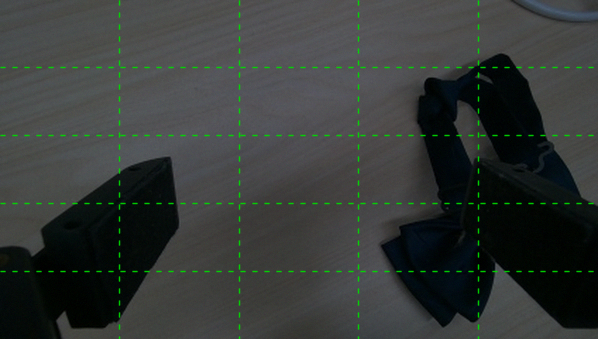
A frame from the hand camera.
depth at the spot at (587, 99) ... 19.1cm
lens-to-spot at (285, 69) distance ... 17.7cm
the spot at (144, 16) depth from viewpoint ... 17.5cm
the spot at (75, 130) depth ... 15.9cm
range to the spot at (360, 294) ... 15.6cm
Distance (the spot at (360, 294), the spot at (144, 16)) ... 19.5cm
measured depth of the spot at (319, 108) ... 17.4cm
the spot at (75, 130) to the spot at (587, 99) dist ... 30.2cm
